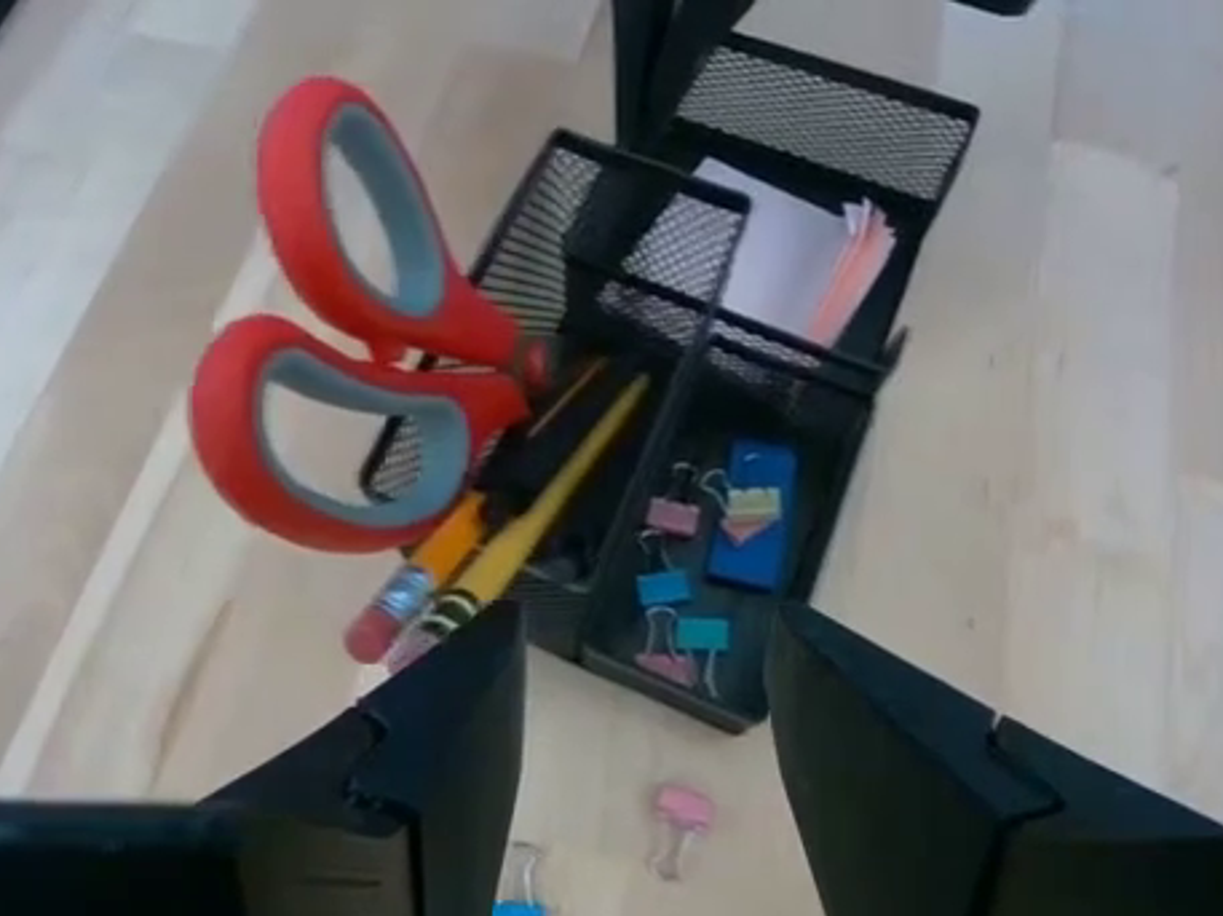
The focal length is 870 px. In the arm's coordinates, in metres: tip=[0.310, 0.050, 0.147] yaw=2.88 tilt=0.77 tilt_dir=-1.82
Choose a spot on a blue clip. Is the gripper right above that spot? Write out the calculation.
Blue clip: pixel (702, 630)
Where the gripper would land: (606, 775)
Gap right in the image ≈ 0.030 m
Gap up in the image ≈ 0.042 m
Image right, in the arm's axes = (cos(yaw), sin(yaw)) = (cos(2.88), sin(2.88)) = (-0.966, 0.259)
Image up, in the arm's axes = (-sin(yaw), cos(yaw)) = (-0.259, -0.966)
Move = gap right · image right + gap up · image up = 0.030 · (-0.966, 0.259) + 0.042 · (-0.259, -0.966) = (-0.040, -0.033) m
New position = tip + move = (0.310, 0.050) + (-0.040, -0.033) = (0.270, 0.017) m
Distance to move = √((-0.040)² + (-0.033)²) = 0.052 m
Lined up (within 0.02 m)? 0.052 ≥ 0.02, so no
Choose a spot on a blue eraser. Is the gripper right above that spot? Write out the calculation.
Blue eraser: pixel (745, 563)
Where the gripper would land: (606, 775)
Gap right in the image ≈ 0.045 m
Gap up in the image ≈ 0.062 m
Image right, in the arm's axes = (cos(yaw), sin(yaw)) = (cos(2.88), sin(2.88)) = (-0.966, 0.259)
Image up, in the arm's axes = (-sin(yaw), cos(yaw)) = (-0.259, -0.966)
Move = gap right · image right + gap up · image up = 0.045 · (-0.966, 0.259) + 0.062 · (-0.259, -0.966) = (-0.060, -0.048) m
New position = tip + move = (0.310, 0.050) + (-0.060, -0.048) = (0.250, 0.002) m
Distance to move = √((-0.060)² + (-0.048)²) = 0.077 m
Lined up (within 0.02 m)? 0.077 ≥ 0.02, so no
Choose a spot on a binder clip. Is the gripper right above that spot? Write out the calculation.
Binder clip: pixel (678, 802)
Where the gripper would land: (606, 775)
Gap right in the image ≈ 0.021 m
Gap up in the image ≈ -0.008 m
Image right, in the arm's axes = (cos(yaw), sin(yaw)) = (cos(2.88), sin(2.88)) = (-0.966, 0.259)
Image up, in the arm's axes = (-sin(yaw), cos(yaw)) = (-0.259, -0.966)
Move = gap right · image right + gap up · image up = 0.021 · (-0.966, 0.259) + (-0.008) · (-0.259, -0.966) = (-0.018, 0.013) m
New position = tip + move = (0.310, 0.050) + (-0.018, 0.013) = (0.292, 0.063) m
Distance to move = √((-0.018)² + 0.013²) = 0.022 m
Lined up (within 0.02 m)? 0.022 ≥ 0.02, so no
